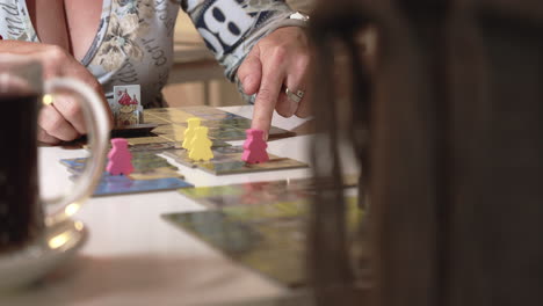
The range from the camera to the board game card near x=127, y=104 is 113 centimetres.
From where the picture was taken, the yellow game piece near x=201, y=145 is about 97 centimetres away.
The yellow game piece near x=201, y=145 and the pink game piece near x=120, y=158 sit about 10 centimetres from each other.
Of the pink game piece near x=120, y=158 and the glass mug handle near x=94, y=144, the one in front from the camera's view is the glass mug handle.
